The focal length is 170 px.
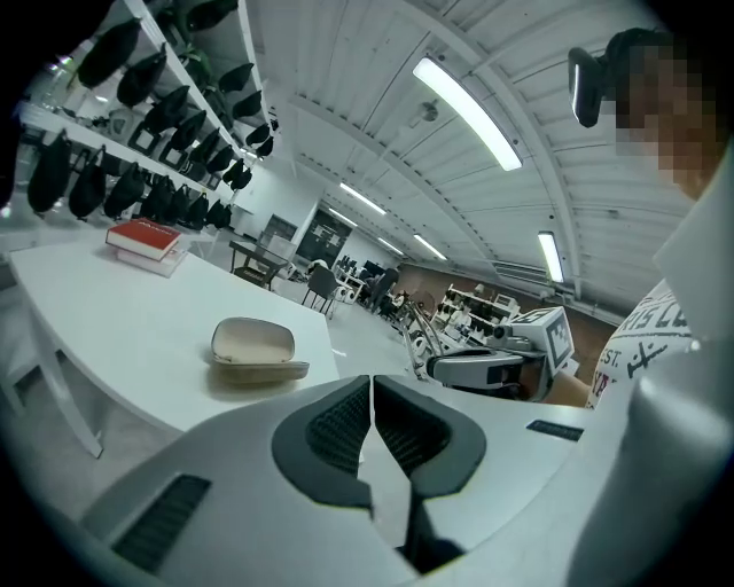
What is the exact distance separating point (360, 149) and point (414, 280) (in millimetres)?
3307

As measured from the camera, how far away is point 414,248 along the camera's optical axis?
4539mm

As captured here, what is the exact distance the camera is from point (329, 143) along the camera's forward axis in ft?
8.706

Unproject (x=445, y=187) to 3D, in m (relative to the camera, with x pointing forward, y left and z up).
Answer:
(2.434, -1.265, 1.707)

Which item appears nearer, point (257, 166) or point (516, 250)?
point (516, 250)

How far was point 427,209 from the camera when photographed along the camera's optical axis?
11.070ft

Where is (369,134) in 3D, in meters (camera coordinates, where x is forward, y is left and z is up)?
(2.066, -0.028, 2.363)

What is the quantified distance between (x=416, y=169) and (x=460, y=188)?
2.477 ft

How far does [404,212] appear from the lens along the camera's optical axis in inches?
161.53

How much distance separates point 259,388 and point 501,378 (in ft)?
1.111

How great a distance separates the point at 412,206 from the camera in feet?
11.869

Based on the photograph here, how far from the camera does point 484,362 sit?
14.6 centimetres

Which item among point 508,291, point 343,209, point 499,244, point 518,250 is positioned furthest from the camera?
point 343,209

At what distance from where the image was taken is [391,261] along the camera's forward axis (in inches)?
182.53

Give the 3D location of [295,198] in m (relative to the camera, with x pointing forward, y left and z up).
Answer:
(3.937, 1.864, 2.388)

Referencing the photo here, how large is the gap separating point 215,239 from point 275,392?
6.483ft

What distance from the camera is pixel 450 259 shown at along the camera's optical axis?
14.221 ft

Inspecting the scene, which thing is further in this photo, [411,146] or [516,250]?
[516,250]

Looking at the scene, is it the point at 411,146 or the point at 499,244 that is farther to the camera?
the point at 499,244

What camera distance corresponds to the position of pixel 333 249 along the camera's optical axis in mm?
4402

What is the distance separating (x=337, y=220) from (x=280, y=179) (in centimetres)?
188.5

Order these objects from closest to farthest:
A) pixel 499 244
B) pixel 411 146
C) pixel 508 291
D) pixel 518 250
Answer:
pixel 411 146
pixel 518 250
pixel 499 244
pixel 508 291

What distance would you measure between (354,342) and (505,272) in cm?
351.4
